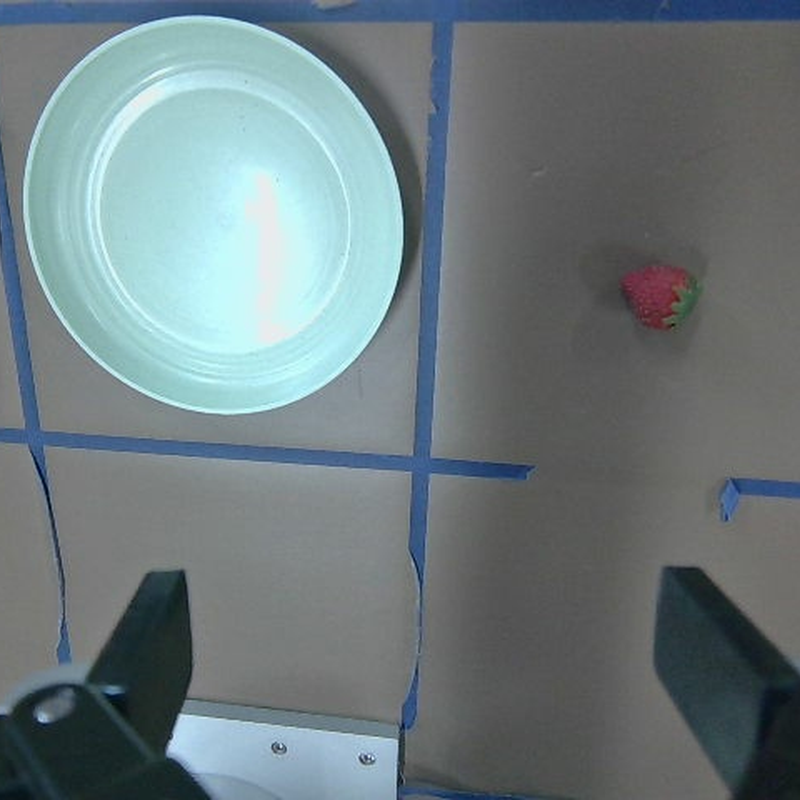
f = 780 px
How far from the strawberry at (x=660, y=292) is the plate at (x=212, y=199)?

~9.0 inches

Width across the strawberry, please.

~1.2 inches

